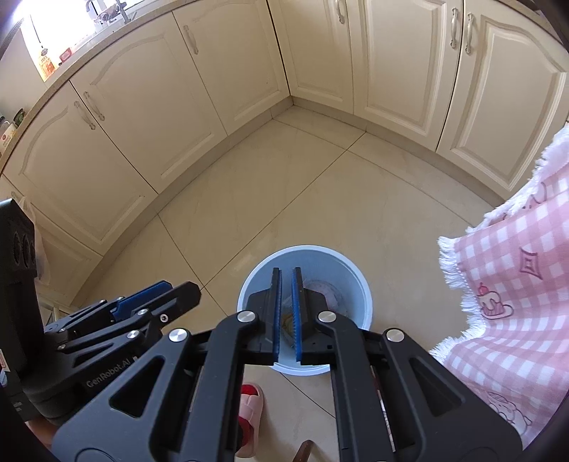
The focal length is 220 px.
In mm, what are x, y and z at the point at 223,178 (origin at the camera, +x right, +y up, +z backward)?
(-287, 187, -961)

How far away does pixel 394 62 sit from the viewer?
54.9cm

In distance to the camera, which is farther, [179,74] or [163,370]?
[179,74]

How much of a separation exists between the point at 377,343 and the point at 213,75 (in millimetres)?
994

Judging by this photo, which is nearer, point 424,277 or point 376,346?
point 376,346

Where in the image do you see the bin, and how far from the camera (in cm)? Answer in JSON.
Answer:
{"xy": [362, 295], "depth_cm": 36.8}

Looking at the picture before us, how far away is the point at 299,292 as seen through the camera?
96 mm

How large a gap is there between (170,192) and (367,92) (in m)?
0.983

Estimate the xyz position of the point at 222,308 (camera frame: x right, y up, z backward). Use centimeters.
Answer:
(-20.7, -29.0, -65.1)

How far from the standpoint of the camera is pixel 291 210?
2.611 feet

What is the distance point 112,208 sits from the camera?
0.723 metres

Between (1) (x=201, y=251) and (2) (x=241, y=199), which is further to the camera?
(2) (x=241, y=199)

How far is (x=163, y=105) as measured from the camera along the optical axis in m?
0.669

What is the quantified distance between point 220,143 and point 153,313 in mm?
1019

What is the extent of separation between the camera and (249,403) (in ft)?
1.418

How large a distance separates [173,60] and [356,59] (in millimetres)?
701

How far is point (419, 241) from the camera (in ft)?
2.084

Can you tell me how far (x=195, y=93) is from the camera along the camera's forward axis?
738mm
